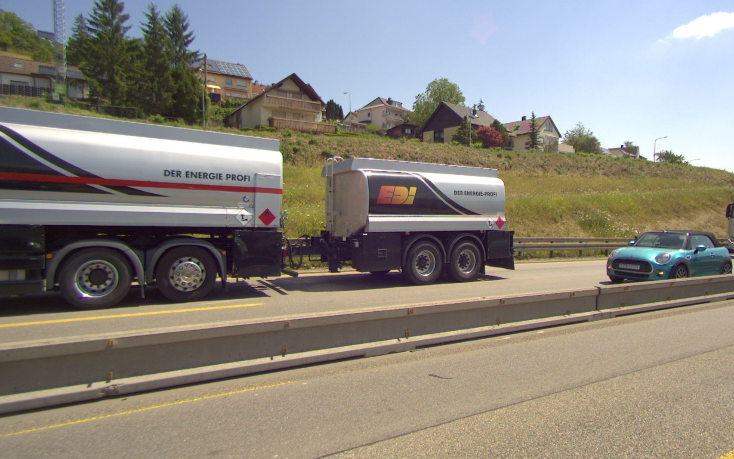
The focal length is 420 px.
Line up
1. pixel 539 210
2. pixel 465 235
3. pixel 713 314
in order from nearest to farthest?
pixel 713 314
pixel 465 235
pixel 539 210

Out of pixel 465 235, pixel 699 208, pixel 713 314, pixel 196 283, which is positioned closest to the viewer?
pixel 713 314

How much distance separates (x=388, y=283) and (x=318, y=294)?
1.99m

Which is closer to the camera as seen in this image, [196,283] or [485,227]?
[196,283]

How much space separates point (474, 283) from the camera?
10.1 m

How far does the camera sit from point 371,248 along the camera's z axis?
10.4 m

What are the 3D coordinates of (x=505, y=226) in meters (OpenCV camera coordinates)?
(3.86, -0.07, 11.57)

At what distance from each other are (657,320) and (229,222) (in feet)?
24.6

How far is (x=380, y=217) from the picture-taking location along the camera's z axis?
32.5ft

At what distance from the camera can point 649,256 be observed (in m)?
10.6

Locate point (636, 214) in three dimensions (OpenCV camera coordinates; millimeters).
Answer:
(20659, -1073, 31482)

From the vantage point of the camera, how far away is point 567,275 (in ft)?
38.0

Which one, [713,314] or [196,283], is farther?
[196,283]

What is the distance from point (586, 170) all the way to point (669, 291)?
176 feet

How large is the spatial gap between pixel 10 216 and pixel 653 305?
35.1 ft

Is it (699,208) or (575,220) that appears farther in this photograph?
(699,208)

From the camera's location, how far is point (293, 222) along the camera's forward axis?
8.75 meters

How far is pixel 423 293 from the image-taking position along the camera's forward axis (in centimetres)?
879

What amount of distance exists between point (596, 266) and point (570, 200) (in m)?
16.0

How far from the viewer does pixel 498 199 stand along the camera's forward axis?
37.3ft

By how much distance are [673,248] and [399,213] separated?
716 centimetres

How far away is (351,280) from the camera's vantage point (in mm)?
10230

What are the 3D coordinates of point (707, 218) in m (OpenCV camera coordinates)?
(30.79, -0.94, 36.82)
